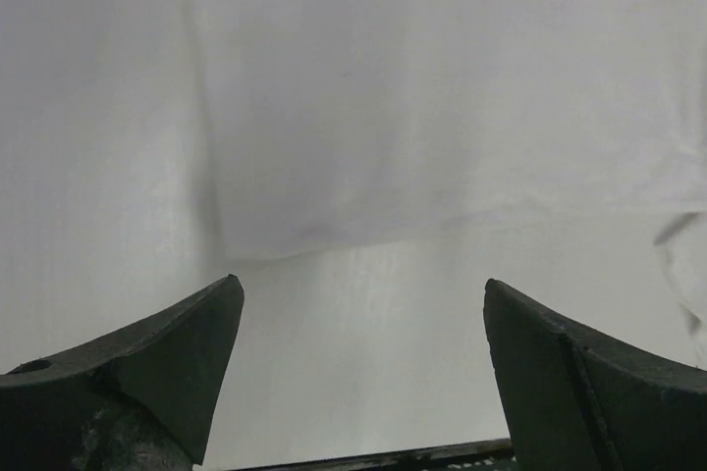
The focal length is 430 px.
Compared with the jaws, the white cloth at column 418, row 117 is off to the right.
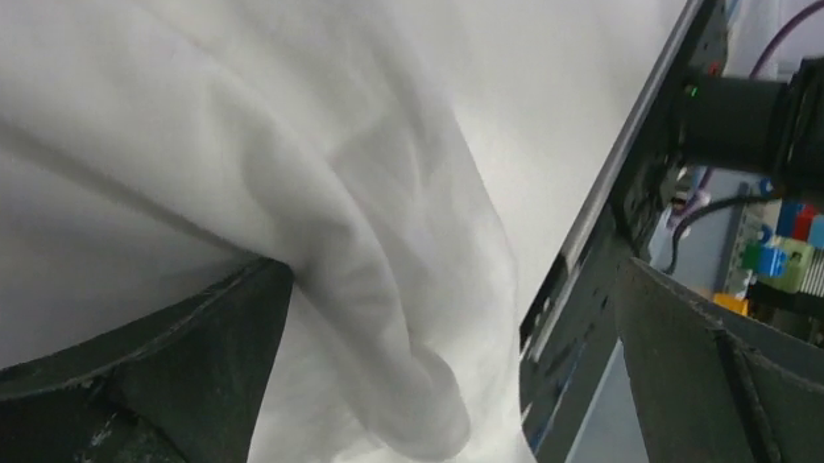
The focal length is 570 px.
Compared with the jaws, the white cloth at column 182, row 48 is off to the left.
